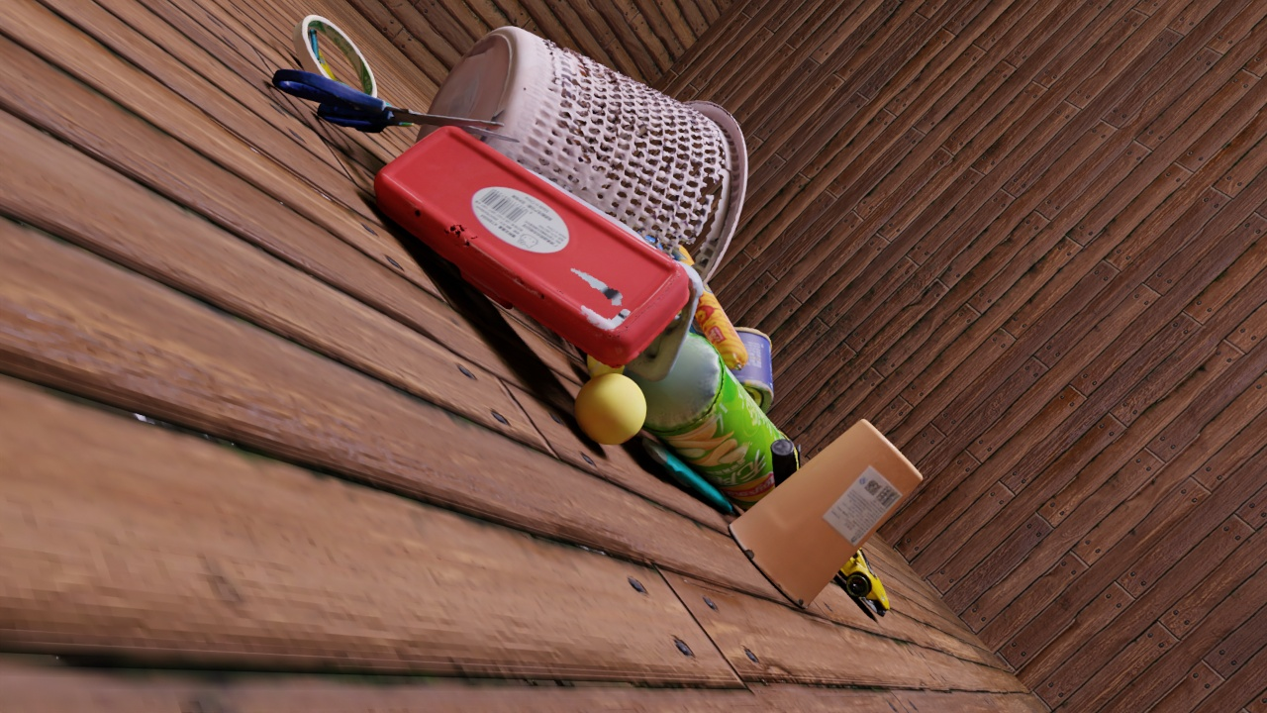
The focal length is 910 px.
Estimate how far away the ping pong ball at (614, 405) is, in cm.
50.9
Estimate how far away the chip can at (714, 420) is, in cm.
66.5
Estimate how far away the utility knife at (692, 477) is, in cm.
63.8
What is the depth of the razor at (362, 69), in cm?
83.5
